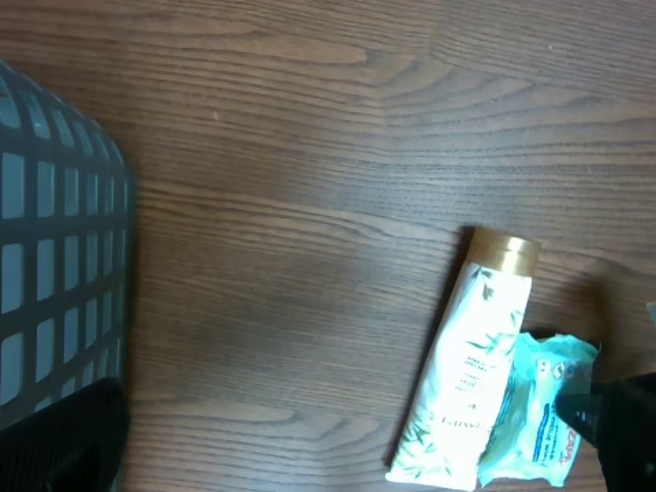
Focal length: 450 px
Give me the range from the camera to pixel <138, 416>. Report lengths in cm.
35.3
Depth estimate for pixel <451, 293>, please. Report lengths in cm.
34.4
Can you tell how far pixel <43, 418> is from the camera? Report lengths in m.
0.077
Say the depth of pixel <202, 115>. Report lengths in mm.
334
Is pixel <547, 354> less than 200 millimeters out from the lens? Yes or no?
No.
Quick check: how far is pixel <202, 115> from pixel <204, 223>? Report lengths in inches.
3.1
